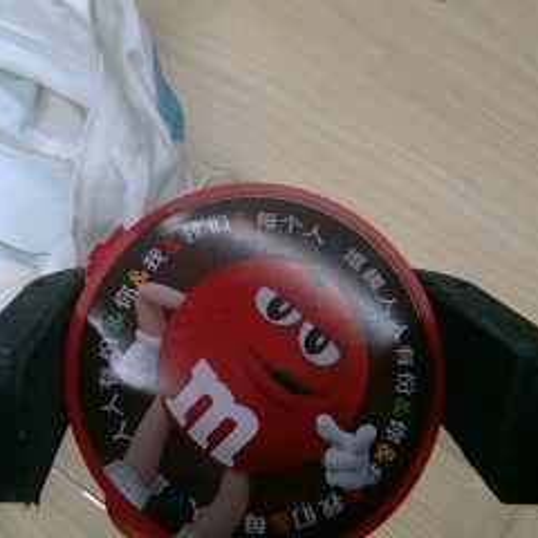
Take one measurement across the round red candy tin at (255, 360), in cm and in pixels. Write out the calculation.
Actual span ≈ 5.9 cm
Edges: (68, 360), (440, 360)
Span in pixels = 440 - 68 = 372 px
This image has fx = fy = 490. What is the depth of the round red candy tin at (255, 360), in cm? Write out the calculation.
Depth = focal length × actual span / span in pixels = 490 × 5.9 / 372 = 7.8 cm
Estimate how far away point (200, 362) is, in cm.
7.6
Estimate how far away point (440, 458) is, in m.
0.289
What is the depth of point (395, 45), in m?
0.343
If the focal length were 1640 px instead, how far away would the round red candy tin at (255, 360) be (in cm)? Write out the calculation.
Depth = focal length × actual span / span in pixels = 1640 × 5.9 / 372 = 26.0 cm
